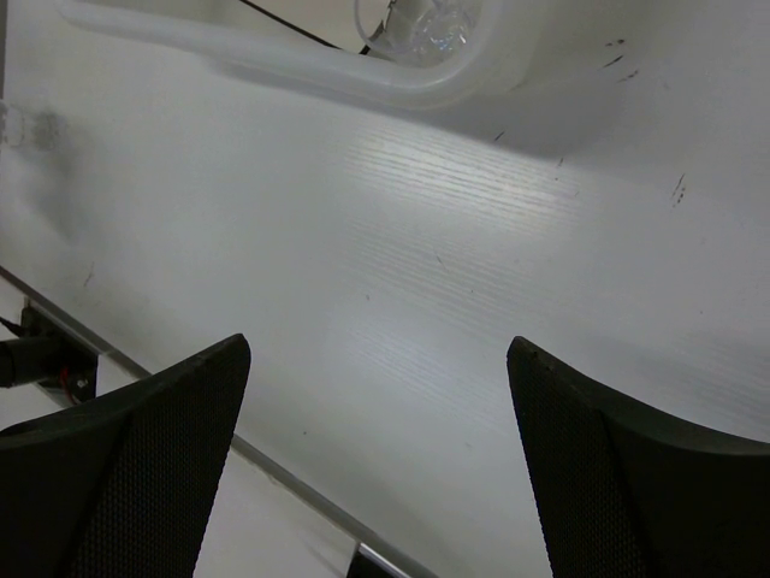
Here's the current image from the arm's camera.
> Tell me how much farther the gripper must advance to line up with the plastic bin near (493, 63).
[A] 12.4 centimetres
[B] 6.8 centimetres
[A]
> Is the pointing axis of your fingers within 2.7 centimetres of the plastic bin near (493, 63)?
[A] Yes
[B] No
[B]
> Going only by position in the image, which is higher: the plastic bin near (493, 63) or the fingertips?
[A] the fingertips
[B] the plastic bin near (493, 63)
[B]
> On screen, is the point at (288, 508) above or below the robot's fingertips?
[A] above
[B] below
[B]
